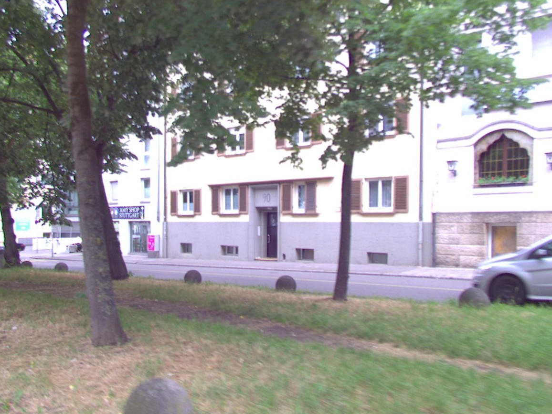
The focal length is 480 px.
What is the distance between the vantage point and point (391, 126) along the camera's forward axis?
7.77 metres

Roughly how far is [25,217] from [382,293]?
4293 centimetres

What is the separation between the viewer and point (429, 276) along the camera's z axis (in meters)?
15.6

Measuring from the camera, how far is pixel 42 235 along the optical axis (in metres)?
46.4

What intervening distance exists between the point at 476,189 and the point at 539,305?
387 inches

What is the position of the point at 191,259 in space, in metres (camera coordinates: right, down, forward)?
(-4.76, 2.87, 26.39)

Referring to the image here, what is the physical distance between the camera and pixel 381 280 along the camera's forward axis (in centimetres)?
1464

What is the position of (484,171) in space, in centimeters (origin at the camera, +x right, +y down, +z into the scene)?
(742, -123, 1742)

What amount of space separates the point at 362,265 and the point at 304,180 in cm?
466

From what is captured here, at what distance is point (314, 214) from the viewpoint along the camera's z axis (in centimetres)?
2129

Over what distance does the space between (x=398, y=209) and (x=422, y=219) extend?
3.47 ft

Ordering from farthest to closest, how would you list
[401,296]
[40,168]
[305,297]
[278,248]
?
[278,248] → [40,168] → [401,296] → [305,297]

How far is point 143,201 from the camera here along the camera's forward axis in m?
29.7

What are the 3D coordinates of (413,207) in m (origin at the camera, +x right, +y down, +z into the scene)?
(5.27, 0.04, 18.61)

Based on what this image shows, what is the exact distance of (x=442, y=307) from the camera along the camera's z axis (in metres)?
7.96

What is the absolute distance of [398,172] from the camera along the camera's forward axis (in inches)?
749

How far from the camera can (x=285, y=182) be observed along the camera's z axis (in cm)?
2235

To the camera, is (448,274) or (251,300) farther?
(448,274)

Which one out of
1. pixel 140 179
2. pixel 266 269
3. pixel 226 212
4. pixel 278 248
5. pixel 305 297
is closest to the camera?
pixel 305 297

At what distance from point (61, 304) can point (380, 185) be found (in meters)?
14.1

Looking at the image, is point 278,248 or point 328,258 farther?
point 278,248

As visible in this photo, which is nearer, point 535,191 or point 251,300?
point 251,300

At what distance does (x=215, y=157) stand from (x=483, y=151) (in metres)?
13.3
